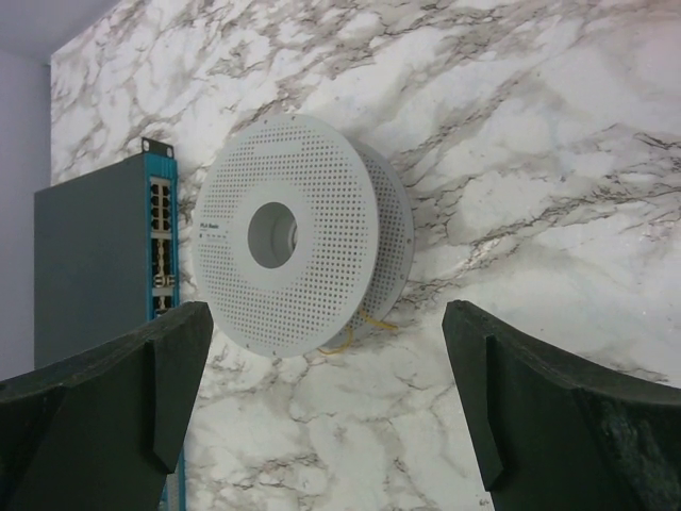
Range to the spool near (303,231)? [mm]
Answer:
327 mm.
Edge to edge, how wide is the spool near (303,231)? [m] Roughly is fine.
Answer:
0.21 m.
